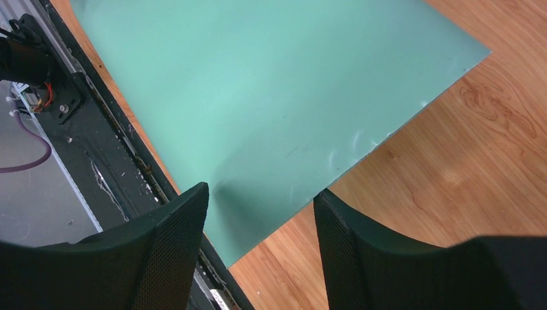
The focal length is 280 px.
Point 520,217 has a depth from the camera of 27.9cm.
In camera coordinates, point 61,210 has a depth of 47.1cm.
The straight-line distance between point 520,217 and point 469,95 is 13.4cm.
